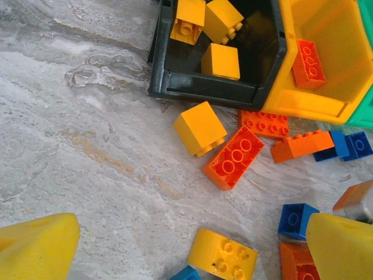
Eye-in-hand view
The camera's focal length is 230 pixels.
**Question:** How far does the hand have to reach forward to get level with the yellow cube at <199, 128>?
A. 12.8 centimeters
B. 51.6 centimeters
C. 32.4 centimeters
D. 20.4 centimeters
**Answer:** A

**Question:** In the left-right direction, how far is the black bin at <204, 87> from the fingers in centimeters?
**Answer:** Right: 1.1 centimeters.

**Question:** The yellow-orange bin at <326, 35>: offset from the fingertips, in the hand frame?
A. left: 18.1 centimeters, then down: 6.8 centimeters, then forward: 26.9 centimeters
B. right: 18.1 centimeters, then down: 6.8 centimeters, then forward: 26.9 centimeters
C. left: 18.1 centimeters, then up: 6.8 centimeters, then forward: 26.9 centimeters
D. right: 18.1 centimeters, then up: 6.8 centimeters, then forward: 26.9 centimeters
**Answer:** D

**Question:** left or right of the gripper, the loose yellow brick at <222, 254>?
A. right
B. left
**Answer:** A

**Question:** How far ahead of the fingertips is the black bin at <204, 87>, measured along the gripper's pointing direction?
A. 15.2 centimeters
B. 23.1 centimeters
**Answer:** A

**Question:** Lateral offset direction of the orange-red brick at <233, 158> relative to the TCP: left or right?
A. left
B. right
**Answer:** B

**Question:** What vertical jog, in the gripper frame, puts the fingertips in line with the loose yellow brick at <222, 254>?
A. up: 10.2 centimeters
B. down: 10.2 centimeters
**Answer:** B

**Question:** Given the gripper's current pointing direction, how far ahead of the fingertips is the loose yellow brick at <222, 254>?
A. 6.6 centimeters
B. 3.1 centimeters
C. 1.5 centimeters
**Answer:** A

